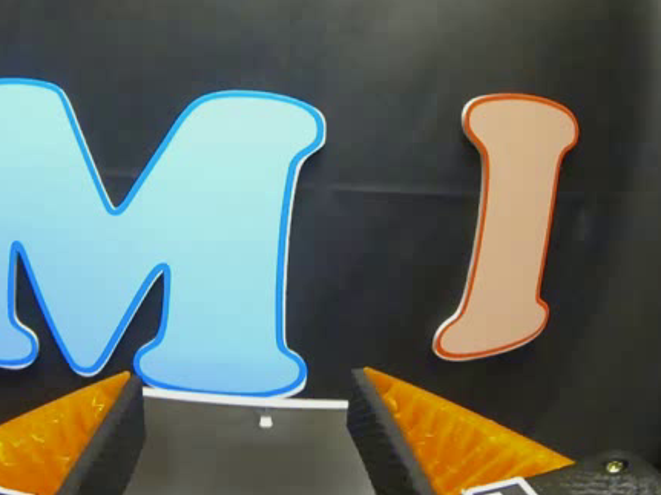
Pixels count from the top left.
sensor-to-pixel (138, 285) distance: 35.6 centimetres.
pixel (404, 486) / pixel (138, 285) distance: 30.6 centimetres.
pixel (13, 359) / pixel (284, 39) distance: 39.2 centimetres.
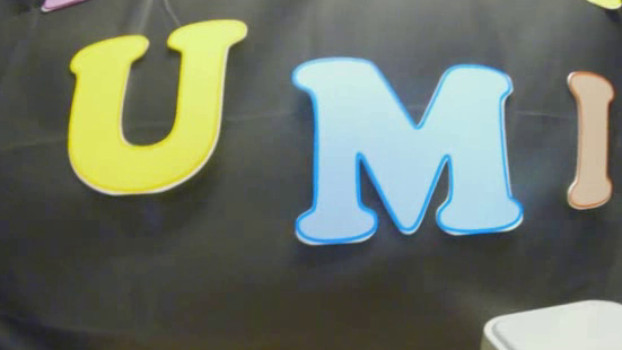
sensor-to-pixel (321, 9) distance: 59.0 centimetres.
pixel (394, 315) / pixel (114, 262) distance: 49.6 centimetres.
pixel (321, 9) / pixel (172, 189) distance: 42.8 centimetres.
